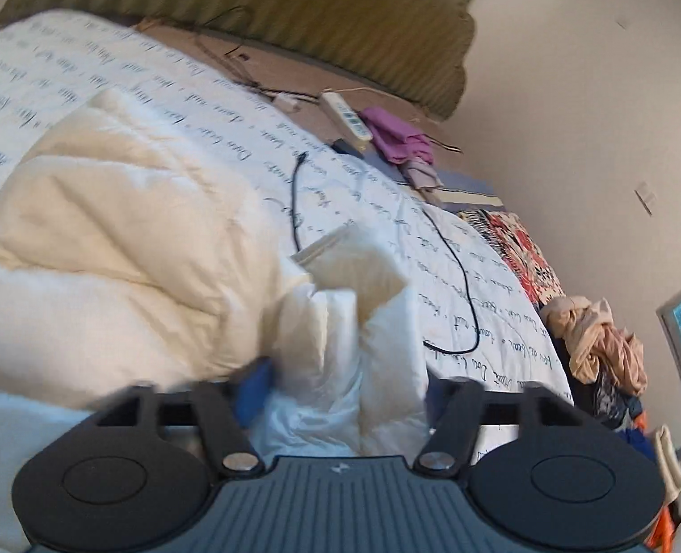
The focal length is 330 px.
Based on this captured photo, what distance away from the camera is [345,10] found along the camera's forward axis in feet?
2.792

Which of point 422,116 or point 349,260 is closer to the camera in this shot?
point 349,260

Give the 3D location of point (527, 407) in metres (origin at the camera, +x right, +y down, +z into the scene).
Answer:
(0.051, 0.035, 0.076)

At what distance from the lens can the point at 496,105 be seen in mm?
1656

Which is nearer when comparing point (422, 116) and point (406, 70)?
point (406, 70)

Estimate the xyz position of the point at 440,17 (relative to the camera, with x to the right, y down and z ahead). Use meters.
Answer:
(0.419, -1.085, 1.044)

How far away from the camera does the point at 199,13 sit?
0.624 metres

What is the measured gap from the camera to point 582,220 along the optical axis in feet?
4.992

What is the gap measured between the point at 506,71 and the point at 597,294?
1414mm

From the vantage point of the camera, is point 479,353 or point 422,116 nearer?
point 479,353

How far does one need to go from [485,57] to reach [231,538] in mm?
2082

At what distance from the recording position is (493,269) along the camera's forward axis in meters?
0.623

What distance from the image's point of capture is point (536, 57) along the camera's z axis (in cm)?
139.6

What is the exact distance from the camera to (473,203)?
111.9cm

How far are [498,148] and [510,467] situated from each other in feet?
6.789

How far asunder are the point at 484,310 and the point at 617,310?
5.496 ft

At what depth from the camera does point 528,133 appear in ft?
5.222

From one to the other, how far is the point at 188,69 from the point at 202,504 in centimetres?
56.3

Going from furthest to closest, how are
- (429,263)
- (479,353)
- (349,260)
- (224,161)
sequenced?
(429,263)
(479,353)
(224,161)
(349,260)

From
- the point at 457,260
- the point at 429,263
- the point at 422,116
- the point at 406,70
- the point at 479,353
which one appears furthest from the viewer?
the point at 422,116

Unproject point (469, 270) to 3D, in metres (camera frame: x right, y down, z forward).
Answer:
(0.238, -0.012, 0.586)

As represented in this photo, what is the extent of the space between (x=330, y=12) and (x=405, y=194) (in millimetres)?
759

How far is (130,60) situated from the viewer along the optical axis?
35.4 cm
